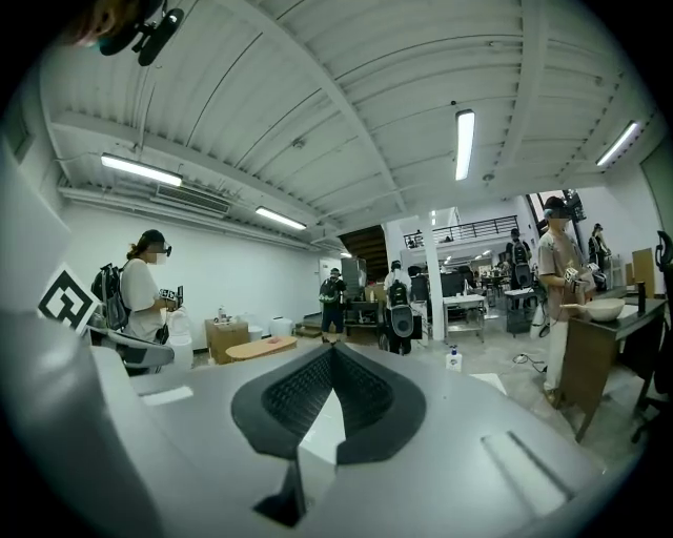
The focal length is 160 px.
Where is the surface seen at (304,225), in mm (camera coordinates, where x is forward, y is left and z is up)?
(3199, 623, 827)

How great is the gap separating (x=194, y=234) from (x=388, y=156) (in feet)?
11.845

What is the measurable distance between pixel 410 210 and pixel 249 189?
9.969 feet

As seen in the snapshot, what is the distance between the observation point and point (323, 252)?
5.674 meters

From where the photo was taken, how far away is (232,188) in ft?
7.165

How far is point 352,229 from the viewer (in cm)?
382.5

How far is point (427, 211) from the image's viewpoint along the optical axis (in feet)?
9.523

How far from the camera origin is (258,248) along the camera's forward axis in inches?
144.89

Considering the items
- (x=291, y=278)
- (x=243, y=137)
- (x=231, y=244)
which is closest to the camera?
(x=243, y=137)

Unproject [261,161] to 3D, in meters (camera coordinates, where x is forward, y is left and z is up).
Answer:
(1.763, 0.963, 1.370)

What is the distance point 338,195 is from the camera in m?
2.799

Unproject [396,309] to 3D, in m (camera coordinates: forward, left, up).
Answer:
(2.126, -0.884, -0.628)

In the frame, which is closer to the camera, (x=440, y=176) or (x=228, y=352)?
(x=228, y=352)

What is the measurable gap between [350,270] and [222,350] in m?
3.146

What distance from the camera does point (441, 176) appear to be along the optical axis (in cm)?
215.8

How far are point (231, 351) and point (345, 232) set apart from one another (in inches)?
133.34

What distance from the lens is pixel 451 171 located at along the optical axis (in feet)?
6.609

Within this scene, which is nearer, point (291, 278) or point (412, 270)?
point (412, 270)

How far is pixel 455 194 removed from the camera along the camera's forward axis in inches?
102.79

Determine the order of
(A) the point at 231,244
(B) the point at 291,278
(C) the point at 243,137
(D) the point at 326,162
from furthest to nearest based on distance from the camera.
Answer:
(B) the point at 291,278 > (A) the point at 231,244 > (D) the point at 326,162 > (C) the point at 243,137

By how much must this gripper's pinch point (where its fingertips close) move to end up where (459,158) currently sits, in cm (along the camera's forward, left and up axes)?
(126.8, -147.5, 132.1)

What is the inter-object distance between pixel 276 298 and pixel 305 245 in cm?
170.8

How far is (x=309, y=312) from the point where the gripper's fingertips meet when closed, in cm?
504.4

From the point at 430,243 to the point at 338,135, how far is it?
2.497m

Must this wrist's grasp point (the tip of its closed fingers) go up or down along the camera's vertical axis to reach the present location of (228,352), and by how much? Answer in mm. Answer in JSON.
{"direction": "down", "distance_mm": 960}

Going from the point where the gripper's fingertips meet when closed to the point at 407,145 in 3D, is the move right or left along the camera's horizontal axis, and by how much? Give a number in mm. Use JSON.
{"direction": "right", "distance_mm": 930}
